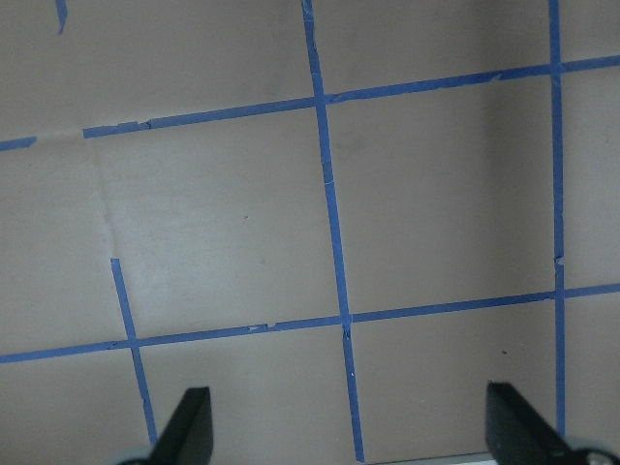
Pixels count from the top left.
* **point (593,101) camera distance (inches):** 18
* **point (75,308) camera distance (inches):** 20
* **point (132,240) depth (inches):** 20
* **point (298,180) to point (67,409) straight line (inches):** 16
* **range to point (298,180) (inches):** 19
